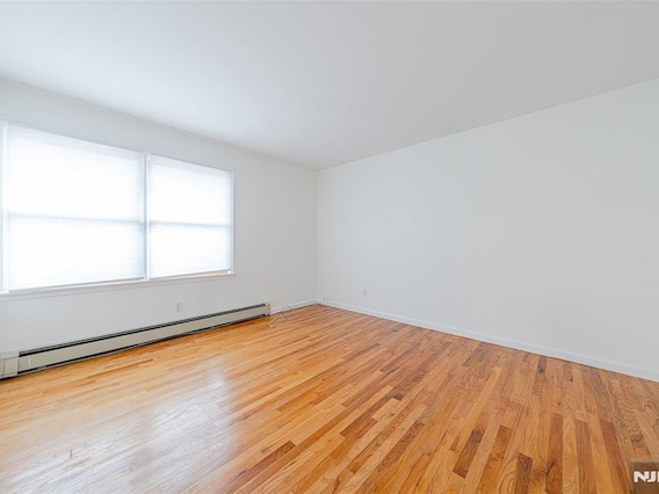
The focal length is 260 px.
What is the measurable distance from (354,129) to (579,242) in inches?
109

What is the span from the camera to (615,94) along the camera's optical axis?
2.38m

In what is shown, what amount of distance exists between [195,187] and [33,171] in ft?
4.79

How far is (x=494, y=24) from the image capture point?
168cm

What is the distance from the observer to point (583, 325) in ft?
8.33

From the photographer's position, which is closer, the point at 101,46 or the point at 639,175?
the point at 101,46

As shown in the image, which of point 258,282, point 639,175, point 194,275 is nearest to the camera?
point 639,175

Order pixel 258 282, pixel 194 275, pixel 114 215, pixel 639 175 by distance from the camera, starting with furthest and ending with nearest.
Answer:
1. pixel 258 282
2. pixel 194 275
3. pixel 114 215
4. pixel 639 175

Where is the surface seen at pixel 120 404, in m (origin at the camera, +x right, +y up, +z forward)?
(-1.55, -1.17, 1.93)

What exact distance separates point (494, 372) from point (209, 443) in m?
2.42

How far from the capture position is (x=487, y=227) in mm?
3158

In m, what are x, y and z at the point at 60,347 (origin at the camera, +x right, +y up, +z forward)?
(-2.58, -0.96, 2.51)

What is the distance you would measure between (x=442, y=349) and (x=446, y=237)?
1468 mm

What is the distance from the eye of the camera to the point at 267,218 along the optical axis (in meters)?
4.38

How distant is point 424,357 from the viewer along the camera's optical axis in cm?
271

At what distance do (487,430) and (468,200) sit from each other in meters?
2.58

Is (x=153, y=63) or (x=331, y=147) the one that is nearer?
(x=153, y=63)

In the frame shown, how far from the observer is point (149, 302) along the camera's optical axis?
10.3 ft

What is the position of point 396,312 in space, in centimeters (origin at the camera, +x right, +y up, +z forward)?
(105, -103, 400)

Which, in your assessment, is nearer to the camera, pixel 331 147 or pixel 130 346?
pixel 130 346

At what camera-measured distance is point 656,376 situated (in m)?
2.21

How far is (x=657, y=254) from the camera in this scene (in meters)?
2.24

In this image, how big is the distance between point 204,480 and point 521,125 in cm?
412
